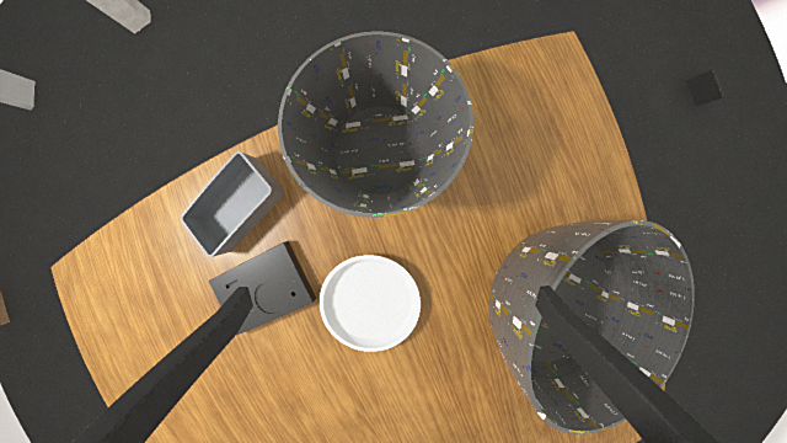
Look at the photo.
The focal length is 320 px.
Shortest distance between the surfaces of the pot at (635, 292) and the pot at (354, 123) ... 11.7 cm
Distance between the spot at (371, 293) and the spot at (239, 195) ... 21.5 cm
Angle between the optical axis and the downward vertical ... 2 deg
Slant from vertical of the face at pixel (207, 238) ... 1 deg
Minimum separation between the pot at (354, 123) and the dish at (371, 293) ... 6.4 cm
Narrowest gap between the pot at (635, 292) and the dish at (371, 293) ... 8.8 cm
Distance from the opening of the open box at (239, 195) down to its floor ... 4.8 cm
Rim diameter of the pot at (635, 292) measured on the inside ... 21.9 cm
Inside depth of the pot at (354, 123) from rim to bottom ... 14.0 cm
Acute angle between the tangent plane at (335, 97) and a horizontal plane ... 80 deg
